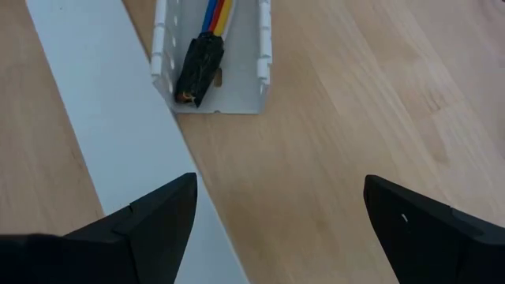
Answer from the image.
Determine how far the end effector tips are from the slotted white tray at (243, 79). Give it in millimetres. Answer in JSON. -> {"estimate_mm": 93}
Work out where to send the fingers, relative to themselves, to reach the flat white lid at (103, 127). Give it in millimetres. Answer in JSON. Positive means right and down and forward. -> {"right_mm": -105, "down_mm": -9, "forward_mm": 56}
